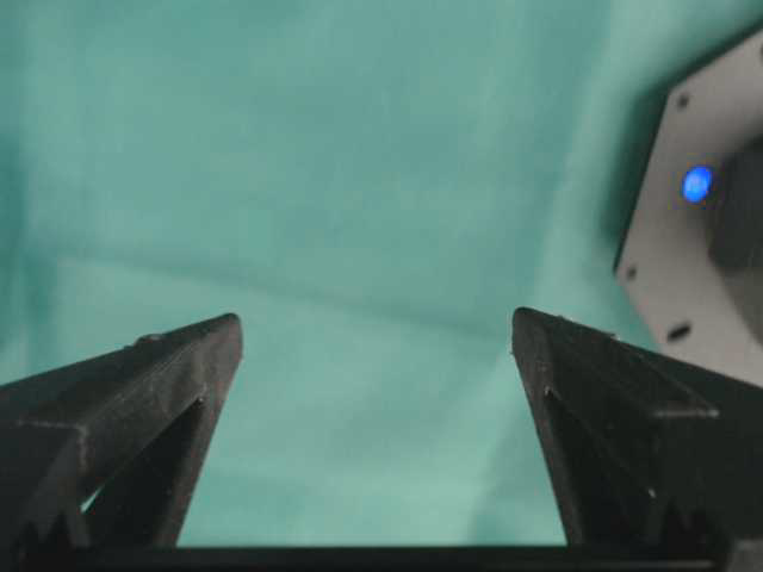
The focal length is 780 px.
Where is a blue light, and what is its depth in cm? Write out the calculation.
Pixel: (698, 181)
Edges: (694, 201), (700, 166)
Size in pixels = √((700 - 694)² + (201 - 166)²) = 36 px
True size ≈ 1.6 cm
Distance from the camera = focal length · true size / size in pixels = 780 · 1.6 / 36 = 34.7 cm
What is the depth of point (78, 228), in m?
0.403
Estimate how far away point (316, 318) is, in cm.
41.1
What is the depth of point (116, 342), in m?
0.425
